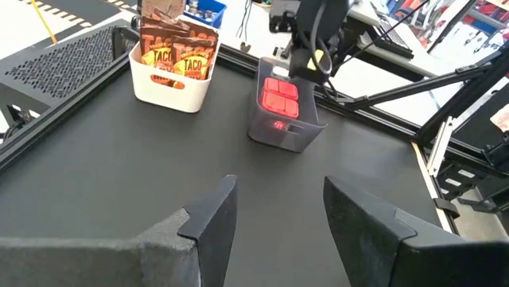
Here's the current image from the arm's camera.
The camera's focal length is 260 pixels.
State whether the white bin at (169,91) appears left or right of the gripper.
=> left
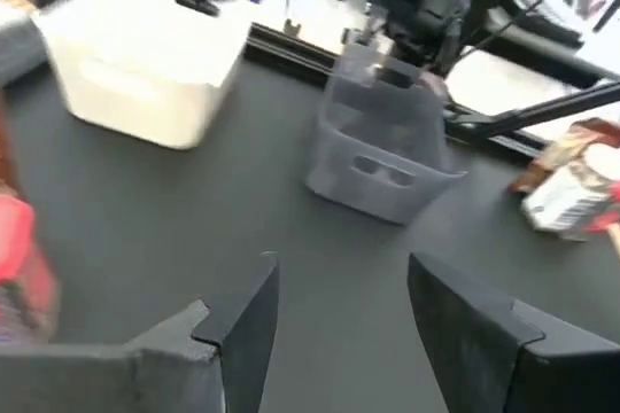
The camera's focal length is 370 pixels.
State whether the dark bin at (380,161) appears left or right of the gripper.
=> right
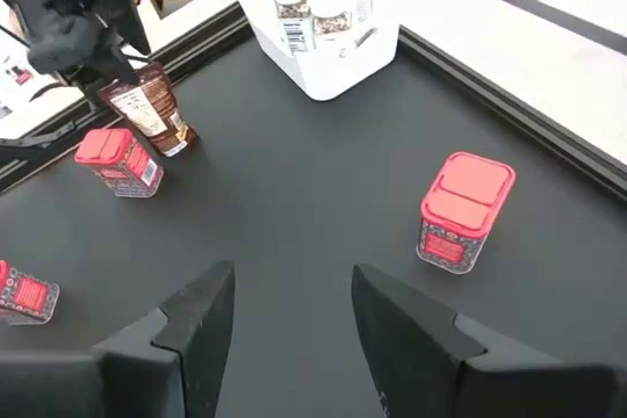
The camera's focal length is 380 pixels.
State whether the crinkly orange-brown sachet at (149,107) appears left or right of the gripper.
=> left
